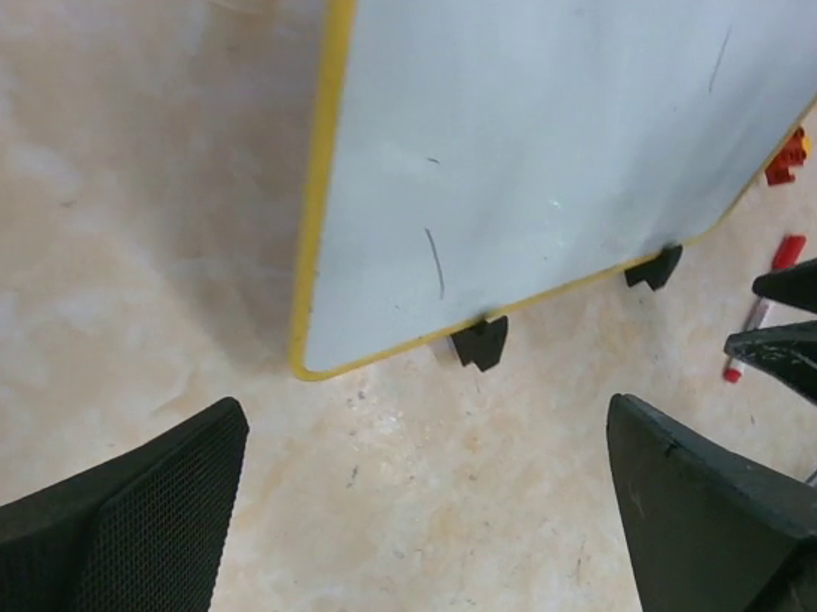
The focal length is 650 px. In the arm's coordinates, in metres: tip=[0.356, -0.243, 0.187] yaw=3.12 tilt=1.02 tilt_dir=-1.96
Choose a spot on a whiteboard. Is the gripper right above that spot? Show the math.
Whiteboard: at (563, 106)
Where the gripper would land: (239, 386)
Offset right in the image ≈ 0.081 m
Offset up in the image ≈ 0.103 m
Image right, in the arm's axes = (cos(yaw), sin(yaw)) = (cos(3.12), sin(3.12)) = (-1.000, 0.022)
Image up, in the arm's axes = (-sin(yaw), cos(yaw)) = (-0.022, -1.000)
Move = offset right * image right + offset up * image up = 0.081 * (-1.000, 0.022) + 0.103 * (-0.022, -1.000) = (-0.083, -0.101) m
Target = tip + move = (0.356, -0.243) + (-0.083, -0.101) = (0.273, -0.344) m
Distance to move = sqrt((-0.083)^2 + (-0.101)^2) = 0.131 m
Lined up (within 0.02 m)? 0.131 >= 0.02, so no
